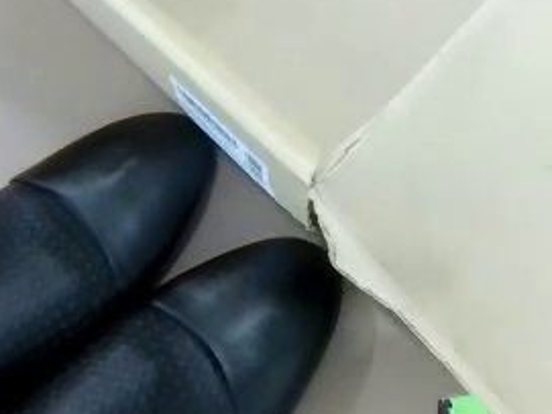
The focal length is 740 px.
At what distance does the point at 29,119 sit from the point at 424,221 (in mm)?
222

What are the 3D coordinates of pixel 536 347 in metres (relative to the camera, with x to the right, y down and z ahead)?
(0.097, 0.051, 0.261)

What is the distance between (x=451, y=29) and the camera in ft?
1.152

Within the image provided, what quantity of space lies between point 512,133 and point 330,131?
12.0cm

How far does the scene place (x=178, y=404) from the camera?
0.946 ft

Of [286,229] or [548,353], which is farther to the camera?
[286,229]

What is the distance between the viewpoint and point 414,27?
1.155ft

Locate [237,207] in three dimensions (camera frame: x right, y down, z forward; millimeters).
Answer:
(-18, 0, 346)

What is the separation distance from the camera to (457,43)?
8.97 inches

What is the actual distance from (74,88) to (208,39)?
2.87 inches

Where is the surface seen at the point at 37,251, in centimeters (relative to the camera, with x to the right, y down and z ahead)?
(-9.8, 1.9, 29.5)

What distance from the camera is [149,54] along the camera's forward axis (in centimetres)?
27.7

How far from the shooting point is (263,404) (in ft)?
0.981

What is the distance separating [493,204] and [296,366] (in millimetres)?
111

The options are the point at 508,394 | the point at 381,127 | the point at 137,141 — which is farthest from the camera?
the point at 137,141

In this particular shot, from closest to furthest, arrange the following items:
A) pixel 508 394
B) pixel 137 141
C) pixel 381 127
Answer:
pixel 381 127, pixel 508 394, pixel 137 141

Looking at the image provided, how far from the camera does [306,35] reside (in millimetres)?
355

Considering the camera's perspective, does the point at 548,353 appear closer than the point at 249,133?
No

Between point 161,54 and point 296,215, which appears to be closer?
point 161,54

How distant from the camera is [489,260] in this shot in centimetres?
24.4

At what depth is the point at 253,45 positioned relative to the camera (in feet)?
1.169

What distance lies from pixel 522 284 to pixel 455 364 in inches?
1.75

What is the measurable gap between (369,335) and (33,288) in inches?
5.91
